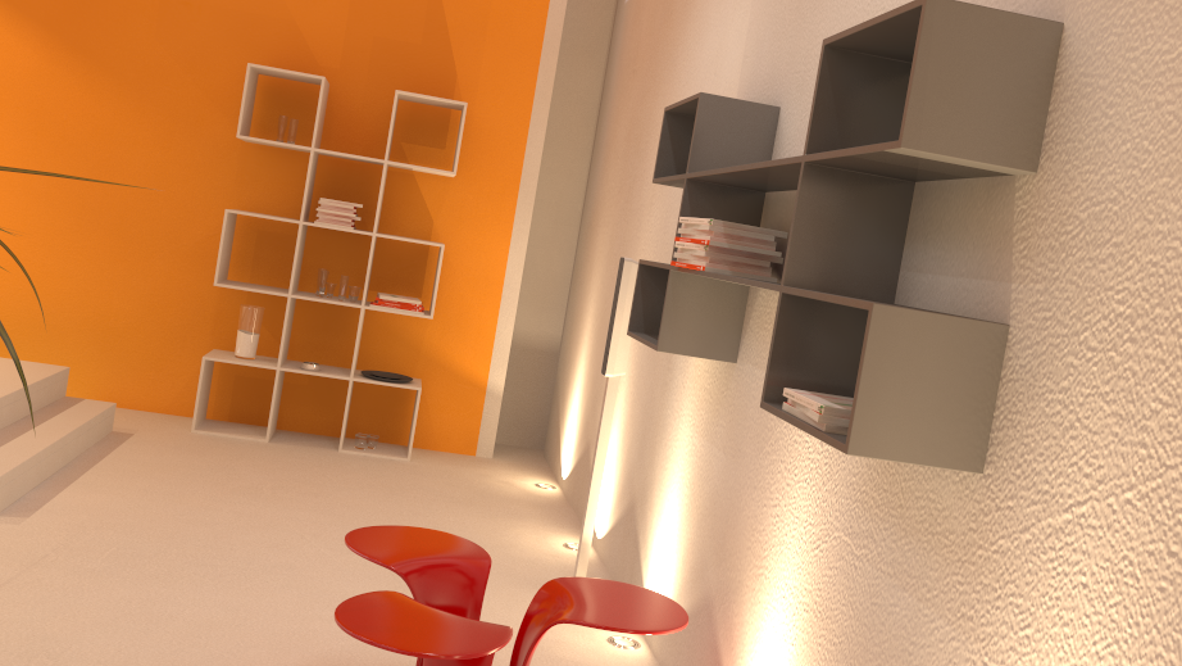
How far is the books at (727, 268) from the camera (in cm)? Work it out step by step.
Endpoints: (672, 262), (771, 272)
True size ~ 28.3 cm
Size in the image = sqrt((771 - 672)**2 + (272 - 262)**2) = 100 px
Focal length ~ 1140 px
Depth = focal length * true size / size in the image = 1140 * 28.3 / 100 = 322.6 cm
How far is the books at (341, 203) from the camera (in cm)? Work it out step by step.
Endpoints: (318, 200), (363, 205)
True size ~ 24.6 cm
Size in the image = sqrt((363 - 318)**2 + (205 - 200)**2) = 45 px
Depth = focal length * true size / size in the image = 1140 * 24.6 / 45 = 623.2 cm
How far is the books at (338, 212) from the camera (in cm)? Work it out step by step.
Endpoints: (316, 208), (357, 215)
True size ~ 23.2 cm
Size in the image = sqrt((357 - 316)**2 + (215 - 208)**2) = 42 px
Depth = focal length * true size / size in the image = 1140 * 23.2 / 42 = 629.7 cm
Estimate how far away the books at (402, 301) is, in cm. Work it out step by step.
Endpoints: (376, 298), (422, 304)
True size ~ 25.7 cm
Size in the image = sqrt((422 - 376)**2 + (304 - 298)**2) = 46 px
Depth = focal length * true size / size in the image = 1140 * 25.7 / 46 = 636.9 cm
